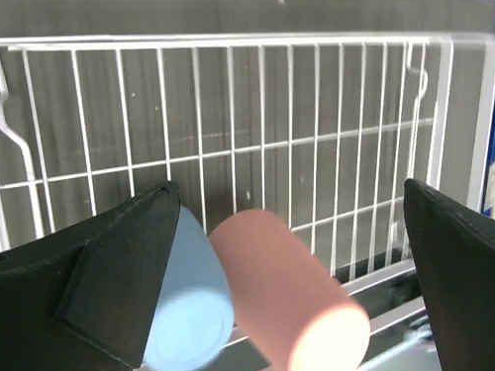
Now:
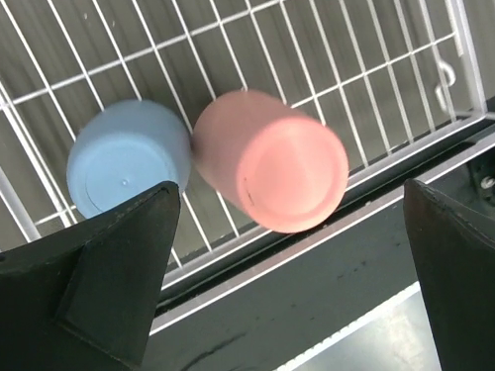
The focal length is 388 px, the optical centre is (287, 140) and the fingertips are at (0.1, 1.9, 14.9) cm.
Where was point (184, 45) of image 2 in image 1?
[220, 159]
